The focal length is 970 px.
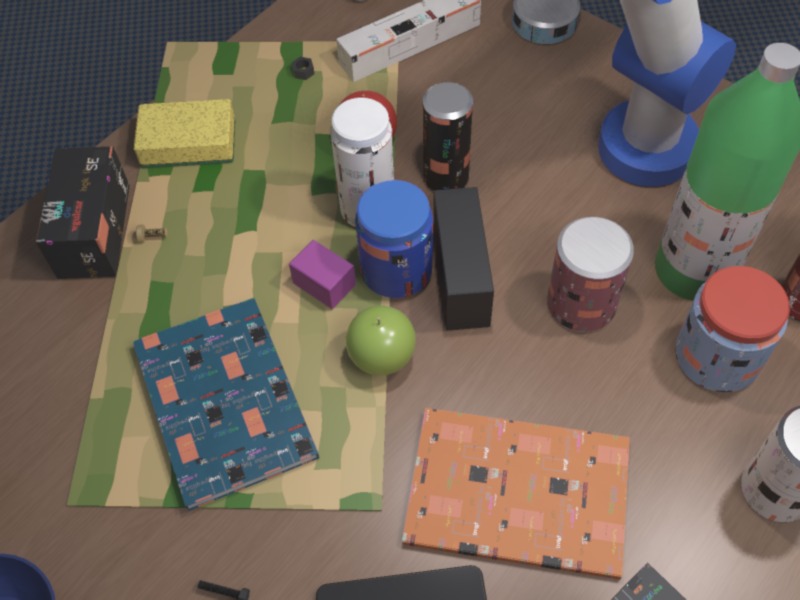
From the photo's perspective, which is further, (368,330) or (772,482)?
(368,330)

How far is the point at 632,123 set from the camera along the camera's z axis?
3.570 feet

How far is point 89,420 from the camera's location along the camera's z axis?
0.979 metres

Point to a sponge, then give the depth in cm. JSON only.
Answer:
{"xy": [185, 133], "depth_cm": 113.3}

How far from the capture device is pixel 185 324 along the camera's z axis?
1021 millimetres

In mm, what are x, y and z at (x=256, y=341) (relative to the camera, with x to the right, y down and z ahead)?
(-149, 43, 1007)

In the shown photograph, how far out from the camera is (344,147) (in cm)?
98.4

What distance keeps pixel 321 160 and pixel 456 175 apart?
17.0cm

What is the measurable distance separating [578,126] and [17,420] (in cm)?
71.5

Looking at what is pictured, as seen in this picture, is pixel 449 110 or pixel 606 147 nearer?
pixel 449 110

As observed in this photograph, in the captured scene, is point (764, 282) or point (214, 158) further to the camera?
point (214, 158)

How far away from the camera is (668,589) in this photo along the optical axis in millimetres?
714

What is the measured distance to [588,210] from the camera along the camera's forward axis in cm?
110.6

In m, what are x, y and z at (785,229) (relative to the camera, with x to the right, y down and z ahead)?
(0.431, -0.079, 1.085)

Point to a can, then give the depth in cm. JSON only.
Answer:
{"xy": [447, 136], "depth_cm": 103.4}

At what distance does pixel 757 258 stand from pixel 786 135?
25.8cm

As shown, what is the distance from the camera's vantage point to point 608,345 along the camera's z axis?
3.320 ft

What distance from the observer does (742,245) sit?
95.5cm

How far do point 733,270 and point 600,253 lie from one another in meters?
0.126
